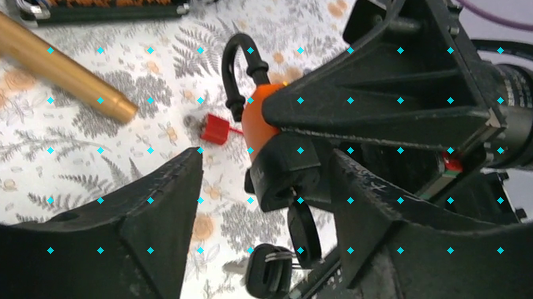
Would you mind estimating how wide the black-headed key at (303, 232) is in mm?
Approx. 11 mm.
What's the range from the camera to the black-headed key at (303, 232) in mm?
Approx. 129 mm.
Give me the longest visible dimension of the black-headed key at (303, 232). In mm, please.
Approx. 25 mm.
